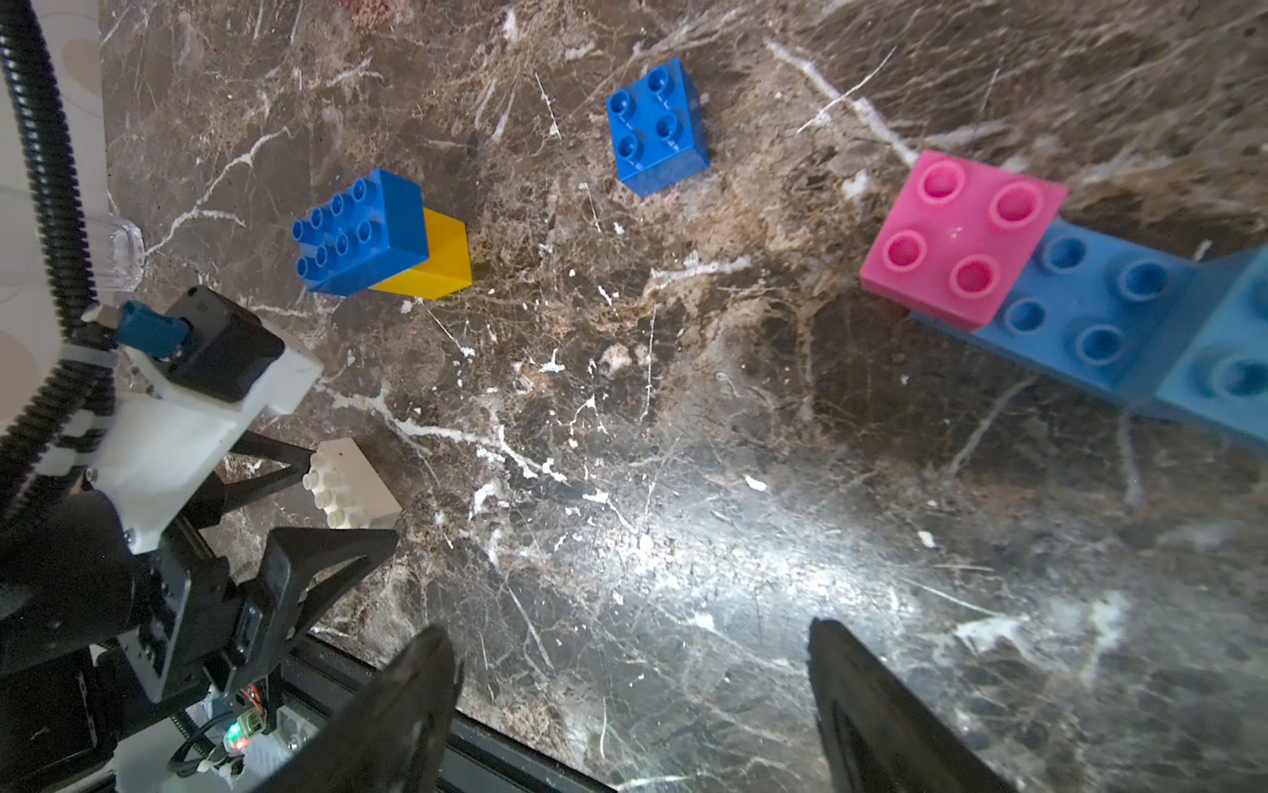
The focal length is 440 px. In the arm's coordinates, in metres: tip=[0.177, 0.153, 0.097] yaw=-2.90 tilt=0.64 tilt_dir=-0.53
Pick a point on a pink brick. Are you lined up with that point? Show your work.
Pink brick: at (960, 233)
Going straight down, the gripper lands at: (744, 526)
Error right in the picture ≈ 0.062 m
Error up in the picture ≈ 0.088 m
Picture right, in the arm's axes = (cos(yaw), sin(yaw)) = (cos(-2.90), sin(-2.90)) = (-0.971, -0.239)
Picture up, in the arm's axes = (-sin(yaw), cos(yaw)) = (0.239, -0.971)
Move = error right × picture right + error up × picture up = 0.062 × (-0.971, -0.239) + 0.088 × (0.239, -0.971) = (-0.039, -0.100) m
Target = tip + move = (0.177, 0.153) + (-0.039, -0.100) = (0.138, 0.053) m
Distance to move = √((-0.039)² + (-0.100)²) = 0.107 m
Lined up (within 0.02 m)? 0.107 ≥ 0.02, so no
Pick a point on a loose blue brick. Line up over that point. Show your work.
Loose blue brick: at (656, 127)
Going straight down, the gripper lands at: (744, 526)
Error right in the picture ≈ -0.028 m
Error up in the picture ≈ 0.139 m
Picture right, in the arm's axes = (cos(yaw), sin(yaw)) = (cos(-2.90), sin(-2.90)) = (-0.971, -0.239)
Picture up, in the arm's axes = (-sin(yaw), cos(yaw)) = (0.239, -0.971)
Move = error right × picture right + error up × picture up = -0.028 × (-0.971, -0.239) + 0.139 × (0.239, -0.971) = (0.060, -0.128) m
Target = tip + move = (0.177, 0.153) + (0.060, -0.128) = (0.237, 0.025) m
Distance to move = √(0.060² + (-0.128)²) = 0.141 m
Lined up before the move (within 0.02 m)? 0.141 ≥ 0.02, so no
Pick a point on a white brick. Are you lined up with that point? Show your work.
White brick: at (349, 485)
Going straight down, the gripper lands at: (744, 526)
Error right in the picture ≈ -0.235 m
Error up in the picture ≈ -0.007 m (measured in the arm's xy plane; from this camera angle, the point appears above the landing spot)
Picture right, in the arm's axes = (cos(yaw), sin(yaw)) = (cos(-2.90), sin(-2.90)) = (-0.971, -0.239)
Picture up, in the arm's axes = (-sin(yaw), cos(yaw)) = (0.239, -0.971)
Move = error right × picture right + error up × picture up = -0.235 × (-0.971, -0.239) + (-0.007) × (0.239, -0.971) = (0.227, 0.063) m
Target = tip + move = (0.177, 0.153) + (0.227, 0.063) = (0.404, 0.216) m
Distance to move = √(0.227² + 0.063²) = 0.236 m
Lined up (within 0.02 m)? 0.236 ≥ 0.02, so no
